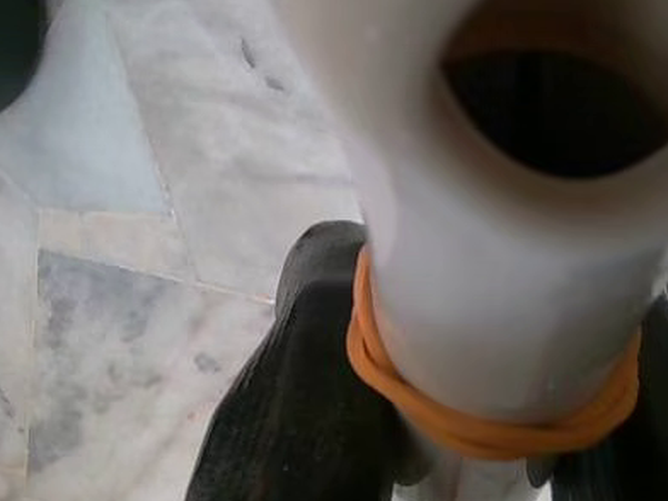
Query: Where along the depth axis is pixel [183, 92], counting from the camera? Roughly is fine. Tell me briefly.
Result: Pixel [183, 92] lies at roughly 74 cm from the camera.
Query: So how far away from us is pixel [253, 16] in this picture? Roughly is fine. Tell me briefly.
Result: The distance between the lens and pixel [253, 16] is 70 cm.
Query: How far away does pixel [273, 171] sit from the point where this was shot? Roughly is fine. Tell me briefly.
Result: Pixel [273, 171] has a depth from the camera of 72 cm.
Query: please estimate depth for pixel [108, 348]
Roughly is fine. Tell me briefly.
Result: Pixel [108, 348] is at a depth of 83 cm.
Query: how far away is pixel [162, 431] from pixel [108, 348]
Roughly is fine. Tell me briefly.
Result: As the crow flies, pixel [108, 348] to pixel [162, 431] is 11 cm.
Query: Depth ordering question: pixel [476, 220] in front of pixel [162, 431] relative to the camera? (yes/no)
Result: Yes
